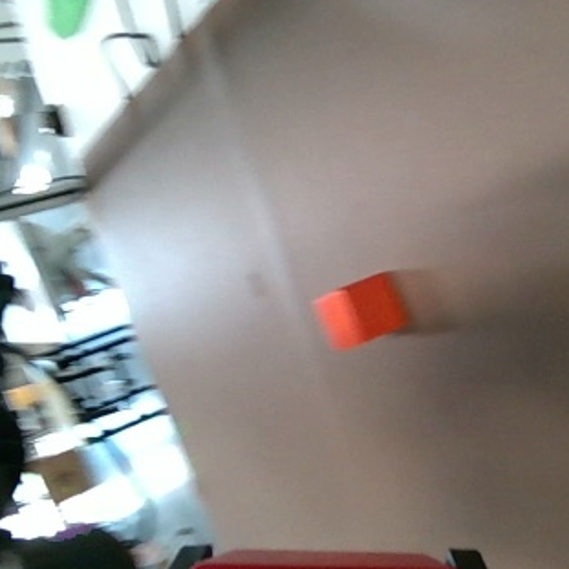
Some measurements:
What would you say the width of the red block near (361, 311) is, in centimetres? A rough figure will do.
around 5 cm
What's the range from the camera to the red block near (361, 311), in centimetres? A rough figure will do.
around 58 cm
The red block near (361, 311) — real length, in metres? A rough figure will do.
around 0.07 m
